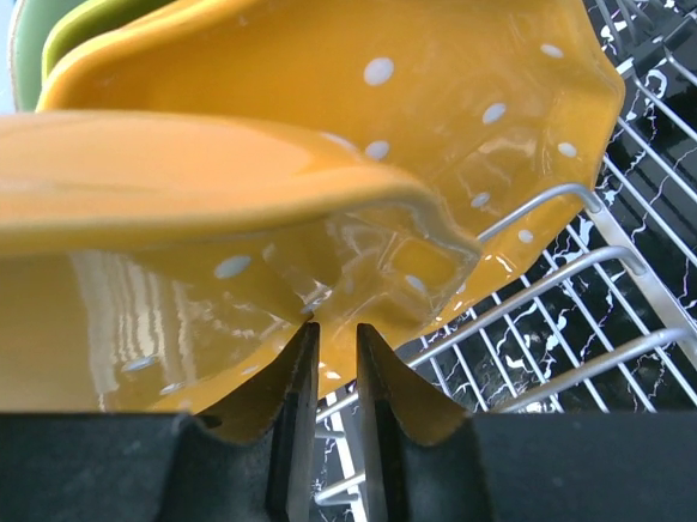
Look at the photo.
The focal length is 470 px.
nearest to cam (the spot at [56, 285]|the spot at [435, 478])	the spot at [435, 478]
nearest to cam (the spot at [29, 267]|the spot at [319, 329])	the spot at [29, 267]
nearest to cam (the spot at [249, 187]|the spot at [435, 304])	the spot at [249, 187]
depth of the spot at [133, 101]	10 cm
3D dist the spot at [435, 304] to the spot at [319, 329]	4 cm
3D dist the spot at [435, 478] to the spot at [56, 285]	9 cm
